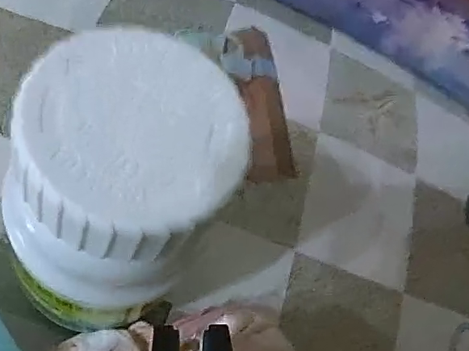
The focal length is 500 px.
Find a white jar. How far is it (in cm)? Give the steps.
Position in the image: (130, 130)
Edge pixels: (12, 112), (199, 233)
Apparent size = sqrt((199 - 12)**2 + (233 - 112)**2) = 223 px
Real size ~ 4.4 cm
Distance from the camera = focal length * real size / apparent size = 500 * 4.4 / 223 = 9.9 cm
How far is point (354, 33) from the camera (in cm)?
27.6
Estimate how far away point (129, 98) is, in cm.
9.9
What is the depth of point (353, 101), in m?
0.258
